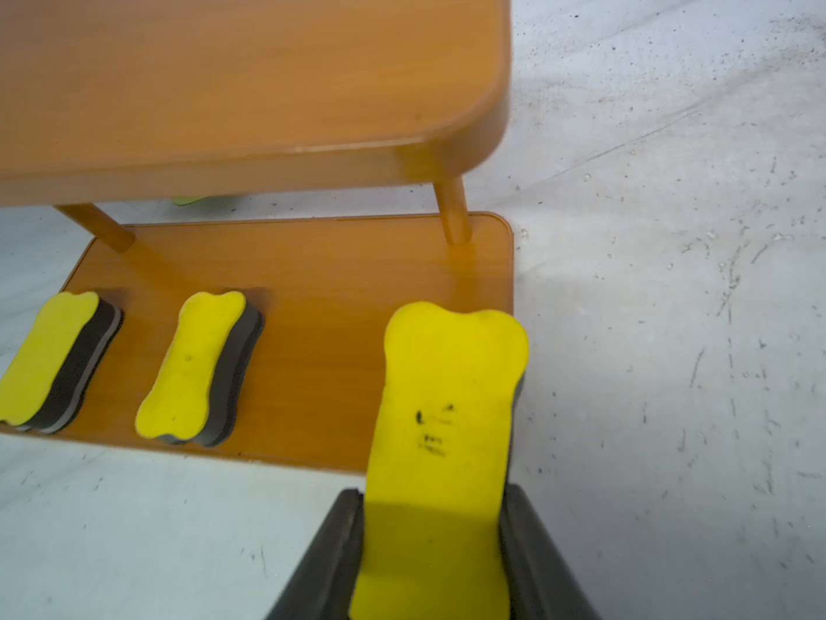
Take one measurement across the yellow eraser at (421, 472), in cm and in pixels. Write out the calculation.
Physical span ≈ 3.1 cm
Opposite edges: (367, 466), (505, 483)
Apparent span = √((505 − 367)² + (483 − 466)²) = 139 px
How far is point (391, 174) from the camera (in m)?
0.076
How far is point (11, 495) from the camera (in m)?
0.209
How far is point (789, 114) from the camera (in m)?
0.236
